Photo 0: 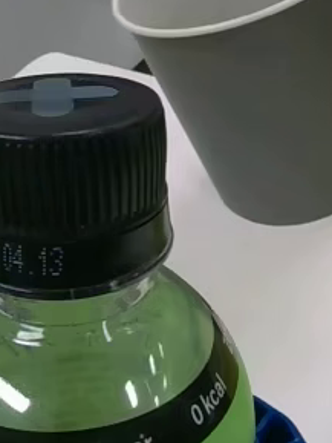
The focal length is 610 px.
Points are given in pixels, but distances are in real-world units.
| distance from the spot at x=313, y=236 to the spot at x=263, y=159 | 95 mm. |
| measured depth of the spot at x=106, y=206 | 93 mm. |
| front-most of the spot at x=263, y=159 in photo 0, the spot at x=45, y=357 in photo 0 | The spot at x=45, y=357 in photo 0. |
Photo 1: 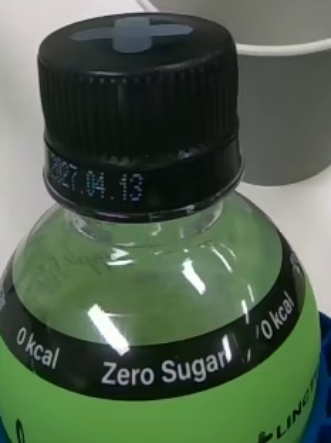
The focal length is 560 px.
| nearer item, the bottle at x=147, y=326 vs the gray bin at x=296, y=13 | The bottle. |
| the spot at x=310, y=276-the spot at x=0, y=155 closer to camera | The spot at x=310, y=276. |
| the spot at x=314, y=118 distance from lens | 404 mm. |
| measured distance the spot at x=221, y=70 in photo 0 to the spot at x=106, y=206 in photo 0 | 365 mm. |
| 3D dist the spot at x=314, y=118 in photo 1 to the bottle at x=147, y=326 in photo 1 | 332 mm. |
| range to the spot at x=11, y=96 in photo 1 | 618 mm. |
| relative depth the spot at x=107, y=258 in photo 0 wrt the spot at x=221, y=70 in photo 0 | -343 mm. |
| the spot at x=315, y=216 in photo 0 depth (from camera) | 568 mm. |
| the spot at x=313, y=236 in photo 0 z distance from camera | 561 mm. |
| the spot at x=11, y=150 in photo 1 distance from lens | 590 mm. |
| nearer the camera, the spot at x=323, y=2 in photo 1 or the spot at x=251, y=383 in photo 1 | The spot at x=251, y=383 in photo 1. |
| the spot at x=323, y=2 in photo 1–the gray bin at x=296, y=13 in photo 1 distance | 34 mm. |
